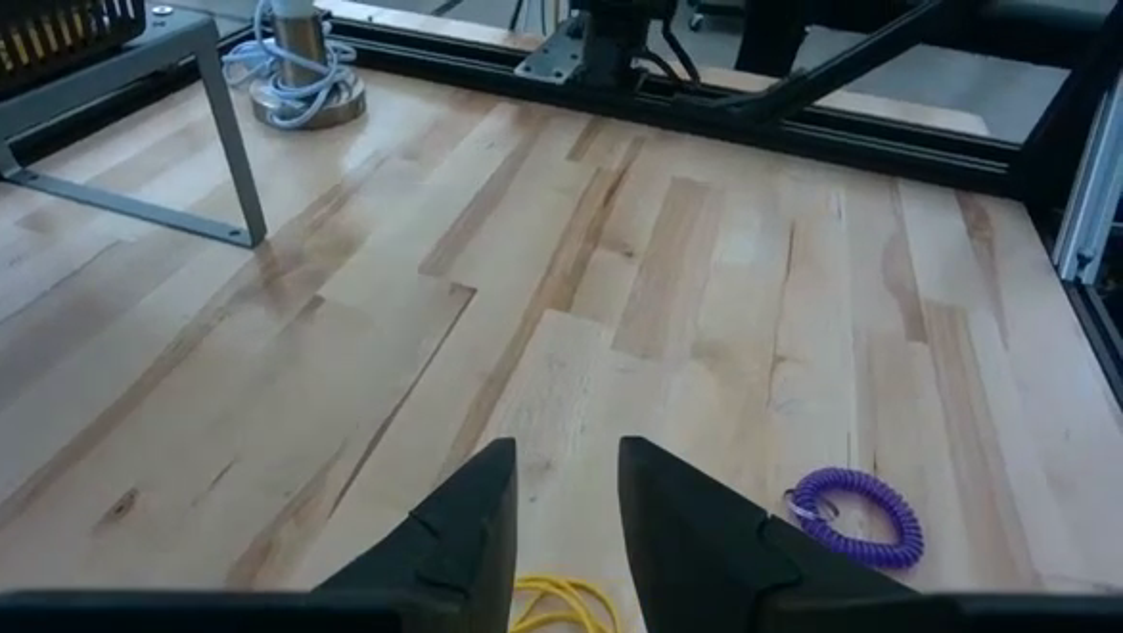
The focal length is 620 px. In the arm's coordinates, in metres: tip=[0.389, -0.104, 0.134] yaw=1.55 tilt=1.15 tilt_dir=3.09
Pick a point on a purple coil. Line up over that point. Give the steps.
Purple coil: pixel (899, 555)
Spot straight below the gripper: below the picture
Offset right in the picture ≈ 0.162 m
Offset up in the picture ≈ 0.060 m
Picture right, in the arm's axes = (cos(yaw), sin(yaw)) = (cos(1.55), sin(1.55)) = (0.021, 1.000)
Picture up, in the arm's axes = (-sin(yaw), cos(yaw)) = (-1.000, 0.021)
Move = offset right · picture right + offset up · picture up = 0.162 · (0.021, 1.000) + 0.060 · (-1.000, 0.021) = (-0.057, 0.163) m
New position = tip + move = (0.389, -0.104) + (-0.057, 0.163) = (0.332, 0.059) m
Length of the move = √((-0.057)² + 0.163²) = 0.173 m
Already lined up (within 0.02 m)? 0.173 ≥ 0.02, so no
